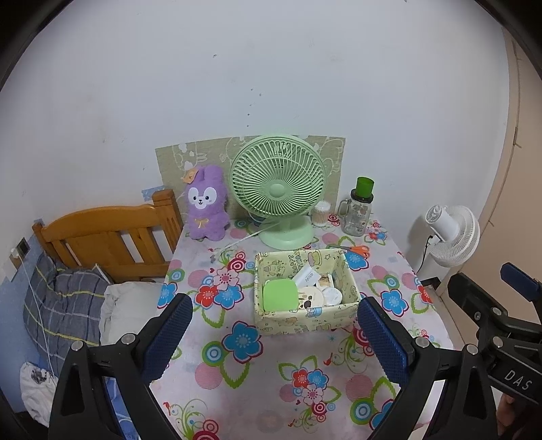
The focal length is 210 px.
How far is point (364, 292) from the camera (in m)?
0.48
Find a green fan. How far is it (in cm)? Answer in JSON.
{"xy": [277, 176], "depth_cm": 42.0}
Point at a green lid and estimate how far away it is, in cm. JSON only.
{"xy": [364, 187], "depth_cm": 55.3}
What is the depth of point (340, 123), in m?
0.56
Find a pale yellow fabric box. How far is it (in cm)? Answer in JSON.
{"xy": [271, 265], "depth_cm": 47.7}
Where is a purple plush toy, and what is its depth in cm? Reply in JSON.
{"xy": [206, 193], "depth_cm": 58.6}
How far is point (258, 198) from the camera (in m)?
0.47
